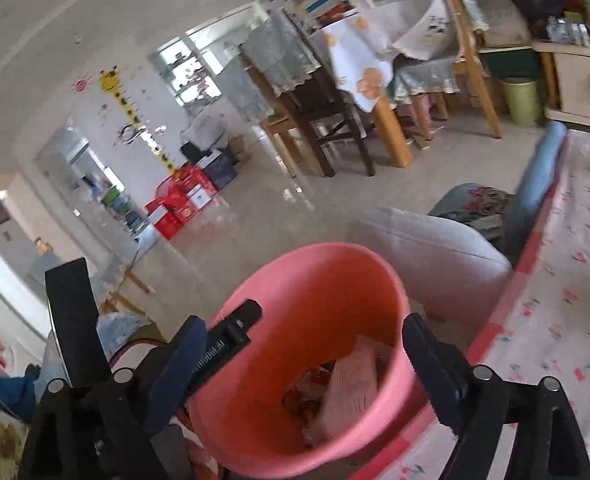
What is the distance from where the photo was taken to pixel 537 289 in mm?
157

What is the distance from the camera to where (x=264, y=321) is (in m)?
0.308

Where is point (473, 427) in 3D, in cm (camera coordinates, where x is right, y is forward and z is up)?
(4.5, 4.5, -4.8)

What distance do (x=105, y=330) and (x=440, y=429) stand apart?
0.844m

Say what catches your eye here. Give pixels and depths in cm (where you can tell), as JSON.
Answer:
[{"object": "reddish wrappers", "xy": [305, 390], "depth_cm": 30.5}, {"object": "pink packet", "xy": [349, 386], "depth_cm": 25.7}, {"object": "bucket", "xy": [318, 288], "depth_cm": 29.9}, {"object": "floral sheet", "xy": [570, 306]}, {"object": "grey cushion", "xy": [433, 253], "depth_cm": 25.9}]

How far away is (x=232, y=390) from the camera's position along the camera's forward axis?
0.857 ft

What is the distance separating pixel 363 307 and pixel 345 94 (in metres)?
1.083

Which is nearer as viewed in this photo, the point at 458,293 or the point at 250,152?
the point at 458,293

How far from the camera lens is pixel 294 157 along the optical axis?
2121mm

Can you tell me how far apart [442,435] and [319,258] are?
20.2 cm

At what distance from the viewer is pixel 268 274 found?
300 millimetres

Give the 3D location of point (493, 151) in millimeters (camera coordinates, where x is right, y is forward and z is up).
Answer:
(898, 949, 411)

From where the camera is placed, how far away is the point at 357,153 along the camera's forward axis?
1.653 metres

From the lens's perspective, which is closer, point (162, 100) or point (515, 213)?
point (515, 213)

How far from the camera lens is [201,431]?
6.97 inches

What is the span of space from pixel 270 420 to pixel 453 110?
1.866 metres

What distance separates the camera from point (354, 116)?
1.191m

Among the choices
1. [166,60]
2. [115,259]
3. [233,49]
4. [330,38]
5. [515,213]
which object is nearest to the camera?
[515,213]
